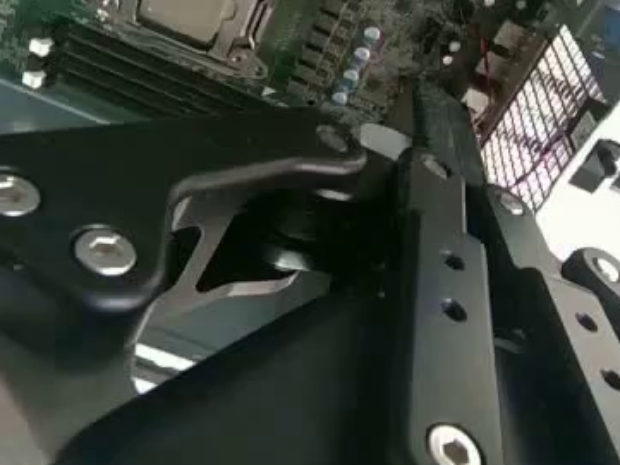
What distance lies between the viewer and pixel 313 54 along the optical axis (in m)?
0.346

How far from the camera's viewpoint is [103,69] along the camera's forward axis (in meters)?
0.373

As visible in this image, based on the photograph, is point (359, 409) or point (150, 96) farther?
point (150, 96)

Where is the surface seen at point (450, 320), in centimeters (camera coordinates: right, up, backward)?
(1.7, -1.1, -8.4)

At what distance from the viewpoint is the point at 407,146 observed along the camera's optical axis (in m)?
0.137

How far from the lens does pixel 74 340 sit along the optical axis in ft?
0.245

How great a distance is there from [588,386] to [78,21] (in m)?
0.343

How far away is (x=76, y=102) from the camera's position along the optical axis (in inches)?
15.20

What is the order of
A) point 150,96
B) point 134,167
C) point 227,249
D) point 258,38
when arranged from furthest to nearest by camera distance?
point 150,96 > point 258,38 > point 227,249 > point 134,167

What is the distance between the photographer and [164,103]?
38.2 cm

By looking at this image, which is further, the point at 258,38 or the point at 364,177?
the point at 258,38

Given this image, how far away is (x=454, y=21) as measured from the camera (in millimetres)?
328

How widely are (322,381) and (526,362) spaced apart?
3.3cm

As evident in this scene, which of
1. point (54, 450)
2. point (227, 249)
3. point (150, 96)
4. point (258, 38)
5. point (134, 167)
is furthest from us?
point (150, 96)

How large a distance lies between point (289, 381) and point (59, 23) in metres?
0.331

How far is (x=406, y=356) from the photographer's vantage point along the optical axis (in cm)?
7.5

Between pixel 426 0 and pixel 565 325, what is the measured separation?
27.0 centimetres

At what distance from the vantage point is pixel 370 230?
0.383 feet

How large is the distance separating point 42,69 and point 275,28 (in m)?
0.125

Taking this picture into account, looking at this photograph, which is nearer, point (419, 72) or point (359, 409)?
point (359, 409)

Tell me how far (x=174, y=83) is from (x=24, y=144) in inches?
11.75

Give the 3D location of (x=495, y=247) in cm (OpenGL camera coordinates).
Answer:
(3.2, -0.3, -11.5)

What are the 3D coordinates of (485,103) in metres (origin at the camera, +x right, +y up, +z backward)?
(0.087, 0.064, -0.327)
